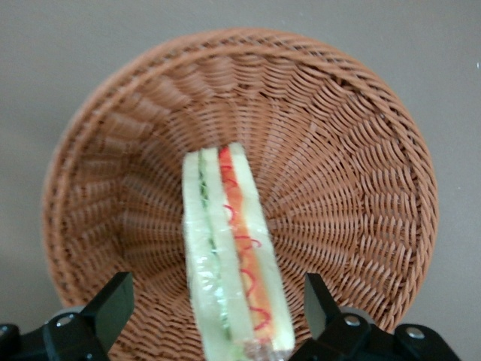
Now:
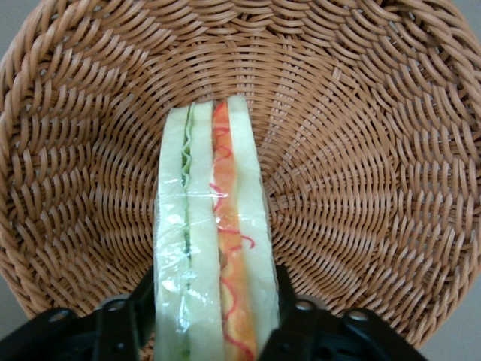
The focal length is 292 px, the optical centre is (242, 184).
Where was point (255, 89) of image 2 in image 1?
[251, 137]
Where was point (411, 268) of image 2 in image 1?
[375, 277]
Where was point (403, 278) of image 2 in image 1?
[369, 285]
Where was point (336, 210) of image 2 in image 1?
[314, 230]
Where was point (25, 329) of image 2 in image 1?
on the gripper
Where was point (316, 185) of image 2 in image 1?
[299, 211]
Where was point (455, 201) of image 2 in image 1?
[404, 224]
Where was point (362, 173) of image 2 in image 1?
[334, 201]
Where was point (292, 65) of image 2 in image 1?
[279, 120]
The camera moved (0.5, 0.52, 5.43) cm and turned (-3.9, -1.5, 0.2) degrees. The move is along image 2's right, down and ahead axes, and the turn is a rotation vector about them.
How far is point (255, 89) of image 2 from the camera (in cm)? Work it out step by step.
In image 1: (251, 137)
Lens distortion: small
With the camera's turn undone = (251, 137) rotated by (3.9, 1.5, -0.2) degrees = (259, 116)
Parallax in y = 116 - 89 = 27 px
Pixels from centre = 116 - 184 = -68 px
Depth = (focal length * move down - pixels from centre * move ahead) / parallax = (292 * 0.52 - (-68) * 5.43) / 27 = (151.84 - (-369.24)) / 27 = 521.08 / 27 = 19.3 cm
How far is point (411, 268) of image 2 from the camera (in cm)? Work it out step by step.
In image 1: (375, 277)
Lens distortion: small
With the camera's turn undone = (375, 277) rotated by (3.9, 1.5, -0.2) degrees = (382, 256)
Parallax in x = 382 - 411 = -29 px
Pixels from centre = 382 - 242 = 140 px
Depth = (focal length * move right - pixels from centre * move ahead) / parallax = (292 * 0.5 - 140 * 5.43) / (-29) = (146 - 760.2) / (-29) = -614.2 / (-29) = 21.2 cm
